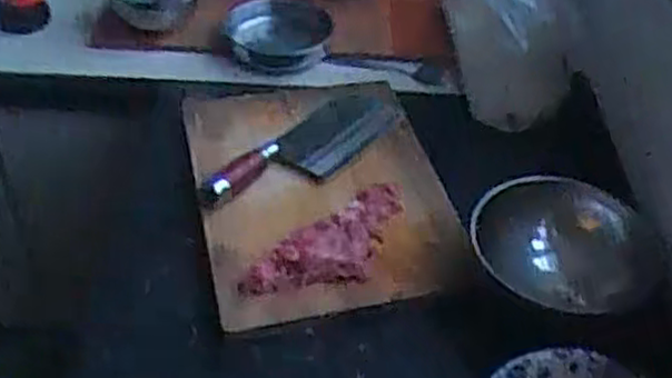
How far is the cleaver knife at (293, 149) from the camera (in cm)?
88.6
